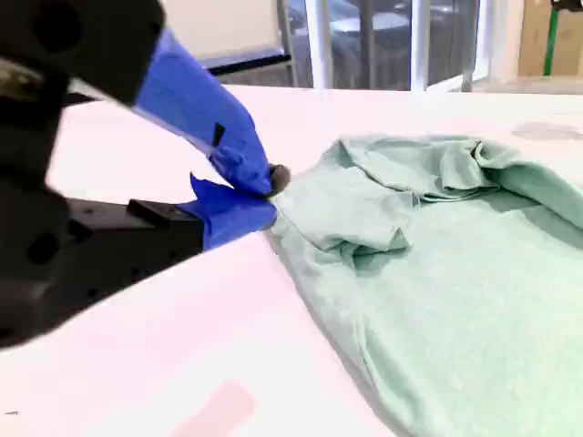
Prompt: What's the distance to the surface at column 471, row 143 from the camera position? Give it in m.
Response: 0.240

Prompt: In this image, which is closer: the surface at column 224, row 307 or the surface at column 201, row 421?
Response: surface at column 201, row 421

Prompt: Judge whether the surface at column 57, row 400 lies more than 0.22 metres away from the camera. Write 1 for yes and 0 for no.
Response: 0

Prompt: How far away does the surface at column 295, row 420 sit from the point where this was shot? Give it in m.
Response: 0.129

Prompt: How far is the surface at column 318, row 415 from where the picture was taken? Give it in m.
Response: 0.130

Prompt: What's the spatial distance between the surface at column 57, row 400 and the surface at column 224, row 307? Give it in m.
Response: 0.071

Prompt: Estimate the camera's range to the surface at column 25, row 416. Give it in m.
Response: 0.141

